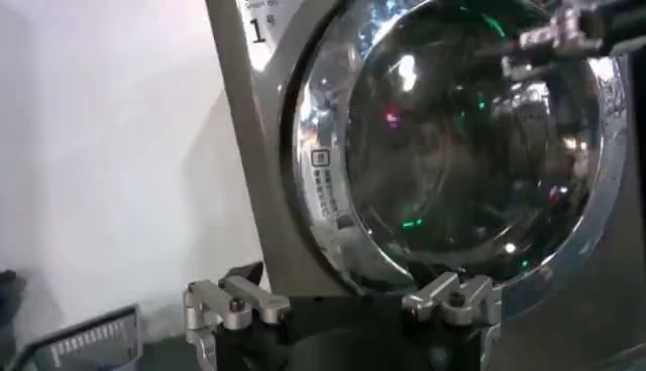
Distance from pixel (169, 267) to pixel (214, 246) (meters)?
0.169 m
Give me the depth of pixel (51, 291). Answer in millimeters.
1094 mm
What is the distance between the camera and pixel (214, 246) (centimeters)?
110.1 cm
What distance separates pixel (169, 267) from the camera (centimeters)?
110.4 cm
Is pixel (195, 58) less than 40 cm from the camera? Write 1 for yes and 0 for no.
0
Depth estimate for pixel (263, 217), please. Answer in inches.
18.4 in
